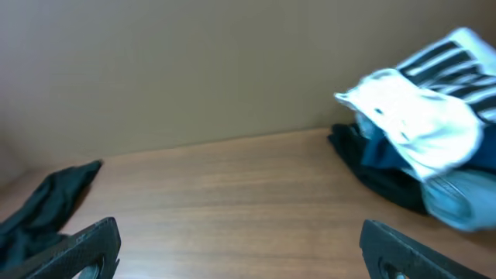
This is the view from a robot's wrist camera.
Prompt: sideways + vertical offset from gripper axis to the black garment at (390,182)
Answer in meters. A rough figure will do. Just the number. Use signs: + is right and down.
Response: [0.20, 0.13]

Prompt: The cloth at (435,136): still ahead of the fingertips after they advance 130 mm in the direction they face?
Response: Yes

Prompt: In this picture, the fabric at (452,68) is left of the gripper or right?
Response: right

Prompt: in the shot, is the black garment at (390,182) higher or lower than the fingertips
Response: Higher

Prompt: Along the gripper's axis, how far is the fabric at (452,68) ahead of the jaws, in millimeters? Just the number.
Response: 303

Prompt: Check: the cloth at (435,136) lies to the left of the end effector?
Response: No

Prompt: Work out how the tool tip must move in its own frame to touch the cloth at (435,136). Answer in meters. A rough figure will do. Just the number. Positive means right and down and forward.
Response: [0.22, 0.05, 0.20]

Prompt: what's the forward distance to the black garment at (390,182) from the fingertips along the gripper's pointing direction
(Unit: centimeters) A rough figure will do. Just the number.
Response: 23

